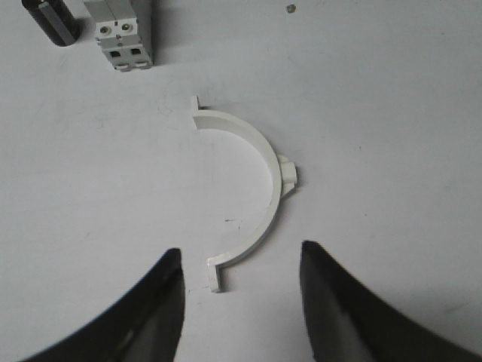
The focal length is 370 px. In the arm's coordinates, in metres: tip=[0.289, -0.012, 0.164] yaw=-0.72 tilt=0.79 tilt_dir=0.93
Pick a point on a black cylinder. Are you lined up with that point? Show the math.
Black cylinder: at (50, 14)
Going straight down, the gripper lands at: (266, 311)
Error right in the image ≈ -0.168 m
Error up in the image ≈ 0.236 m
Image right, in the arm's axes = (cos(yaw), sin(yaw)) = (cos(-0.72), sin(-0.72)) = (0.752, -0.659)
Image up, in the arm's axes = (-sin(yaw), cos(yaw)) = (0.659, 0.752)
Move = error right * image right + error up * image up = -0.168 * (0.752, -0.659) + 0.236 * (0.659, 0.752) = (0.029, 0.288) m
Goal = tip + move = (0.289, -0.012) + (0.029, 0.288) = (0.318, 0.276) m
Length of the move = sqrt(0.029^2 + 0.288^2) = 0.289 m
Lined up (within 0.02 m)? 0.289 >= 0.02, so no
